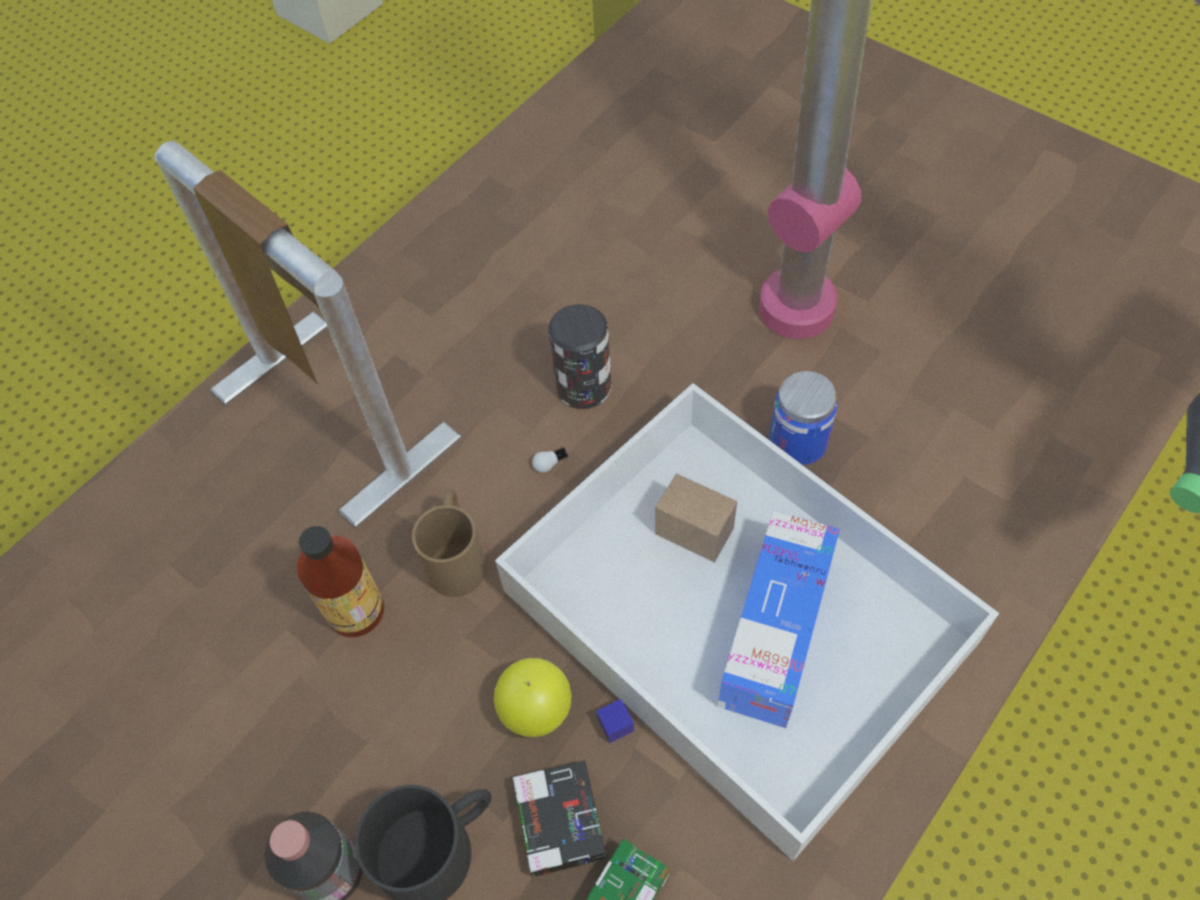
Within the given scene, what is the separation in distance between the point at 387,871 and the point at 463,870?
7.7 centimetres

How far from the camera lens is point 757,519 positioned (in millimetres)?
1222

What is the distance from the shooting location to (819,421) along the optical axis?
1.183 m

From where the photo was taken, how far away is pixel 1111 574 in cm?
184.4

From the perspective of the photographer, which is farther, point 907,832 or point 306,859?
point 907,832

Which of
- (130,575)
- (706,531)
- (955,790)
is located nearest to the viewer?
(706,531)

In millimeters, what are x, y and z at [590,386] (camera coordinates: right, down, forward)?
(-11, -73, 1269)

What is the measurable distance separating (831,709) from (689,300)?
542mm

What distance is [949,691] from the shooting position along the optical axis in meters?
1.115

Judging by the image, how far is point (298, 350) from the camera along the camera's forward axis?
1141 millimetres

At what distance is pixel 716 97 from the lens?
5.182ft

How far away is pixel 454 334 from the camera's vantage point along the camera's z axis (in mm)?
1378

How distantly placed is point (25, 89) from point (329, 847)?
231.1cm

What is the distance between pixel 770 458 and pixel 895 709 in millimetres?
289

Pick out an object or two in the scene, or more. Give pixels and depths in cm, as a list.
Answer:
- mug (417, 842): 105.6 cm

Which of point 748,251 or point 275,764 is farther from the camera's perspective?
point 748,251

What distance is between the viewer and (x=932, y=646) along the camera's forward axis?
3.730ft

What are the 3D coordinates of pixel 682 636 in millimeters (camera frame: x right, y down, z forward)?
(86, 195, 1154)
